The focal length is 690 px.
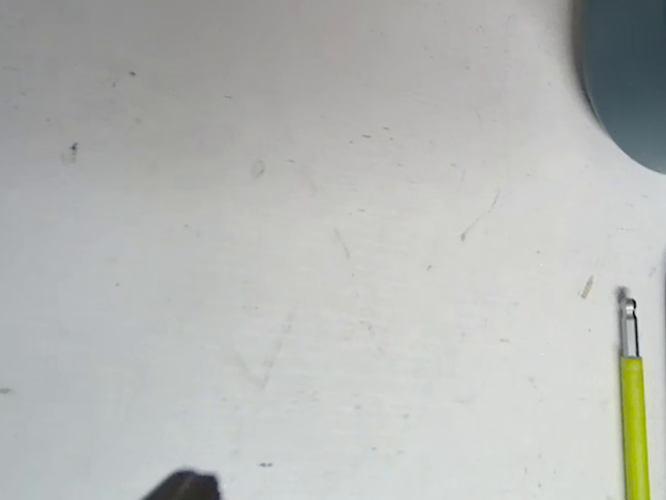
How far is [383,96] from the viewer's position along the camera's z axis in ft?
0.708

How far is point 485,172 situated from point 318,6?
7.2 cm

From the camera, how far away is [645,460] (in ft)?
0.797

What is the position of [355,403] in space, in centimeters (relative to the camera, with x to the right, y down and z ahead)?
(0.9, 4.0, 21.9)

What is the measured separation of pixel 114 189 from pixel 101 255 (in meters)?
0.015

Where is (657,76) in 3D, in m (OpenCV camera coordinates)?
(0.093, -0.046, 0.185)

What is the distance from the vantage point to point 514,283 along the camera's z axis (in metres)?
0.231

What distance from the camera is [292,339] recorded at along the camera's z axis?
21.4 cm

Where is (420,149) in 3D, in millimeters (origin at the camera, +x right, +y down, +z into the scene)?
(28, -29, 220)

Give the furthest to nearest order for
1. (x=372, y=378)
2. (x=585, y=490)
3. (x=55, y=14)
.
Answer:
(x=585, y=490) > (x=372, y=378) > (x=55, y=14)

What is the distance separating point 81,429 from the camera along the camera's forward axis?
0.663ft

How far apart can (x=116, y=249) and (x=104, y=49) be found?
0.156 feet

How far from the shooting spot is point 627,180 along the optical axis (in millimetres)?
242

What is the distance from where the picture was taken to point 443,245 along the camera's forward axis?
0.734ft

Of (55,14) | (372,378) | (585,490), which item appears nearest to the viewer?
(55,14)

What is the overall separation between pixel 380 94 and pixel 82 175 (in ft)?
0.260

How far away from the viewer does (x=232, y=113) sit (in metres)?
0.206

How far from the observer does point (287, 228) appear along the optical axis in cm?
21.1

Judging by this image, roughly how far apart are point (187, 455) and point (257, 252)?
4.9cm

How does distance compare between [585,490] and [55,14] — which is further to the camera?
[585,490]

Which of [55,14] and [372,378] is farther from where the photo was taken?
[372,378]

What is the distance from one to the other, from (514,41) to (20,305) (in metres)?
0.152

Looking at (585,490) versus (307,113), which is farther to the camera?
(585,490)
